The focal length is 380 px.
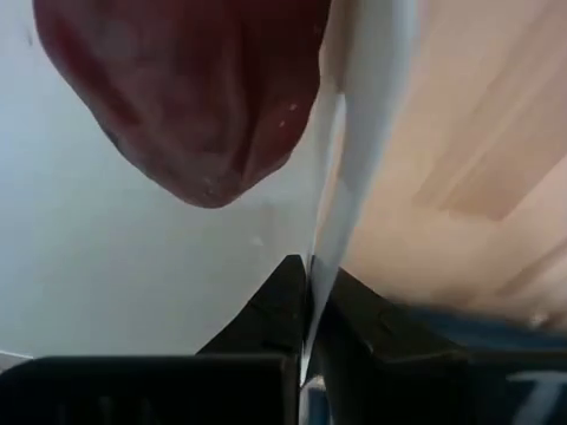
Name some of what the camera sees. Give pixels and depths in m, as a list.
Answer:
- dark red round fruit [184, 96]: 0.114 m

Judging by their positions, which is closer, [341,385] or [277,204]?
[341,385]

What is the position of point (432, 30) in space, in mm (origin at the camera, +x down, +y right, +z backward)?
(-60, 49, -126)

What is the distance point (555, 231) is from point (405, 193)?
72 millimetres

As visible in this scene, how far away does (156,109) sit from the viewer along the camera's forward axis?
0.12 metres

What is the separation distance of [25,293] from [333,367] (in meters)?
0.26

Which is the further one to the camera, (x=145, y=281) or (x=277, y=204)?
(x=145, y=281)

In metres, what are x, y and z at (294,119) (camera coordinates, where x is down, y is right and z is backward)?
(-0.031, 0.004, -0.127)

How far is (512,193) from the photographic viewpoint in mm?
166

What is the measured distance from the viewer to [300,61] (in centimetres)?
11.8

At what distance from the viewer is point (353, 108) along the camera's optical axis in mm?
150

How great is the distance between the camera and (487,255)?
19.5 centimetres

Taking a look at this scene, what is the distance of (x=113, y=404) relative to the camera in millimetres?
34

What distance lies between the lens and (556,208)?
168mm

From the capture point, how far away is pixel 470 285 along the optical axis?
213 millimetres

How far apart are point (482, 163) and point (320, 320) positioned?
112mm

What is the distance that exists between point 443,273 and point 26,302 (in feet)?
0.90

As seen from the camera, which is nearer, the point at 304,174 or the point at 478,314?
the point at 304,174
